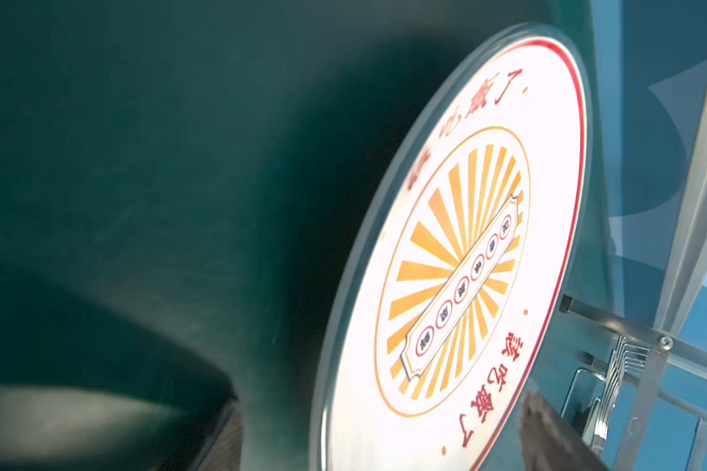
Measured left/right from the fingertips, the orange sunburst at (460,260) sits 3.5 cm right.
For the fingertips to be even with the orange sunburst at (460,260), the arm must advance 6.9 cm.
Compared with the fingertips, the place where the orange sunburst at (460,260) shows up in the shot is higher.
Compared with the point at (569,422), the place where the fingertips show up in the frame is higher.
